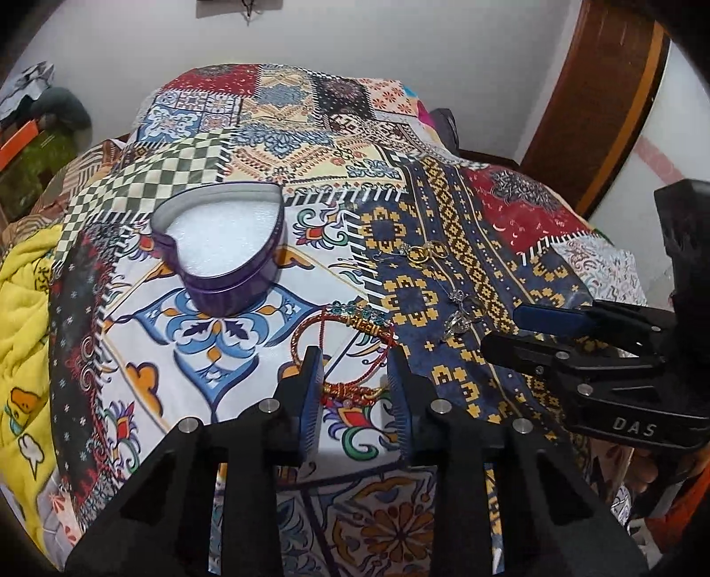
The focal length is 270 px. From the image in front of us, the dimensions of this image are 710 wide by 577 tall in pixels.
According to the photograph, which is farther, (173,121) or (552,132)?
(552,132)

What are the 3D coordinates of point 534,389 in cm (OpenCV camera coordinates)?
(12.4, 7.2, 15.0)

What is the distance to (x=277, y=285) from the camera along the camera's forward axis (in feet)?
0.565

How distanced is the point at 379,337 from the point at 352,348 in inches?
0.73

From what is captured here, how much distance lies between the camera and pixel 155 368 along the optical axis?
0.113 m

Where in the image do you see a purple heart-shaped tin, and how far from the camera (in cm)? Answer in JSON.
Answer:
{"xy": [221, 248], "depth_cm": 15.0}

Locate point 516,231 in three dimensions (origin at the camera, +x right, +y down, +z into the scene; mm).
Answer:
(165, -56, 241)

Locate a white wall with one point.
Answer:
(399, 40)

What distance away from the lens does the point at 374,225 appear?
22.2cm

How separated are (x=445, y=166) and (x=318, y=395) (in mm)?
274

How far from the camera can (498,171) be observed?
1.011 ft

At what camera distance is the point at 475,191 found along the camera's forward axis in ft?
0.903

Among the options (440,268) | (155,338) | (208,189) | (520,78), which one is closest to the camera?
(155,338)

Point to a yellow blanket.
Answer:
(22,310)

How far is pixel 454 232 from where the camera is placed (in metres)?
0.246

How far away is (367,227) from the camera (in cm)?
22.0

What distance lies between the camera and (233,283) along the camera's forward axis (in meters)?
0.136

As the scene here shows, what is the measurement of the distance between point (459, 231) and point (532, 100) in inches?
83.27

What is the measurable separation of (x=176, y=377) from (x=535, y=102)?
2389 mm

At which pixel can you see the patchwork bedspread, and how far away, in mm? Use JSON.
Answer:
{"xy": [186, 355], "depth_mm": 122}

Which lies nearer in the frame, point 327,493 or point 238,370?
point 327,493
